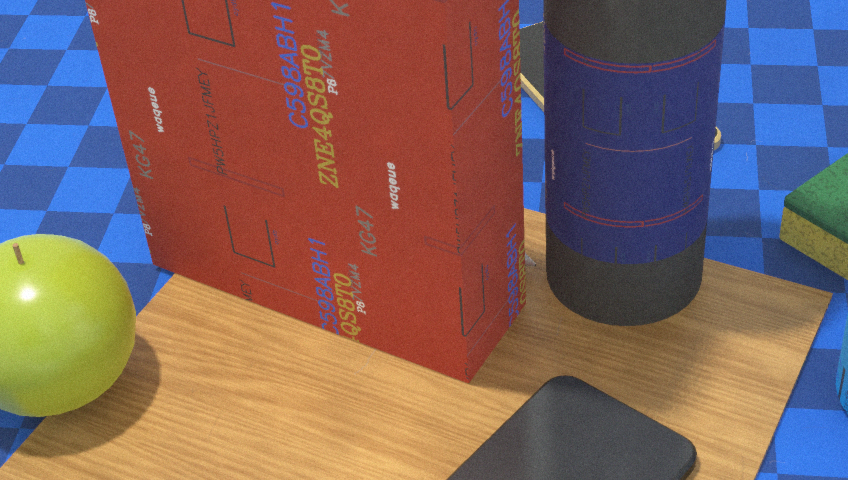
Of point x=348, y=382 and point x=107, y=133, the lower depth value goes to point x=348, y=382.
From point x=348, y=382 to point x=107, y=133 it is 25.1 cm.
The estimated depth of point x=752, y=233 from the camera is 72.8 cm.
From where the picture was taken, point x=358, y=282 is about 65.4 cm away.
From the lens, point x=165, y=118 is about 65.2 cm away.
